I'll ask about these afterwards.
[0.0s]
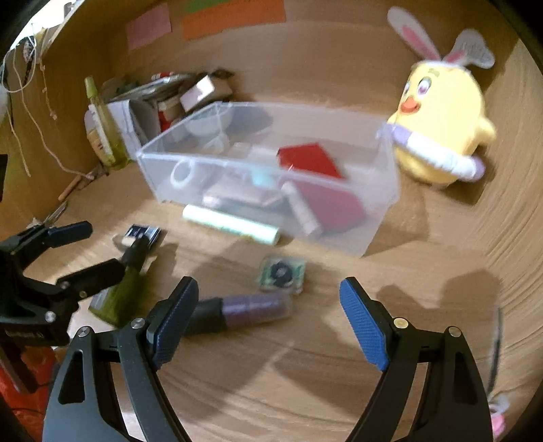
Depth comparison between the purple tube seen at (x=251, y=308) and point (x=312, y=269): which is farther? point (x=312, y=269)
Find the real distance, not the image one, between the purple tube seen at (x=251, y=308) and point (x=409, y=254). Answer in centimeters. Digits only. 15.3
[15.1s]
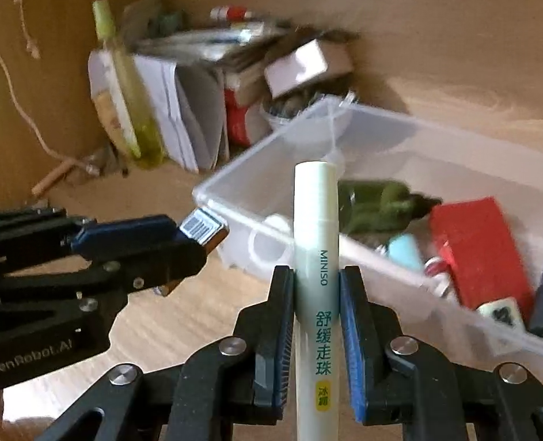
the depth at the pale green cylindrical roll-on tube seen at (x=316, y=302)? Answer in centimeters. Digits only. 11.6
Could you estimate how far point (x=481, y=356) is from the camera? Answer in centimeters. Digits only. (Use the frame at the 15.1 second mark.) 14.8
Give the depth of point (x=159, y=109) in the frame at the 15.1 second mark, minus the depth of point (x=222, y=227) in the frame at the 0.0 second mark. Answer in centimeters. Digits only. 17.8
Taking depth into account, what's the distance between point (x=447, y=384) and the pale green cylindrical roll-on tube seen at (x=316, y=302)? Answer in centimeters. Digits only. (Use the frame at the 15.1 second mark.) 5.8
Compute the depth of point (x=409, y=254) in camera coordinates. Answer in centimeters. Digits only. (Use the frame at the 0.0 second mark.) 16.7
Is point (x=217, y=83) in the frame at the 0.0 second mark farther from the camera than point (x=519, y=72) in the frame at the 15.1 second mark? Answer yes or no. Yes.
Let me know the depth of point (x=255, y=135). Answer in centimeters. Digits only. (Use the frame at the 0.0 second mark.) 30.4
